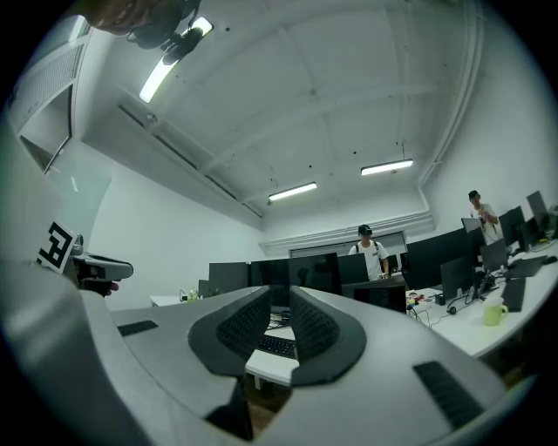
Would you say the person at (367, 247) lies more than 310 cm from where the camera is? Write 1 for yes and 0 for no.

0

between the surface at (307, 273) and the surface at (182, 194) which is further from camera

surface at (182, 194)

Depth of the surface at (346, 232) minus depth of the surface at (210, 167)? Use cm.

62

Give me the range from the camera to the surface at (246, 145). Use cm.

232

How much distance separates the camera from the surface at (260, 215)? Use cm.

508

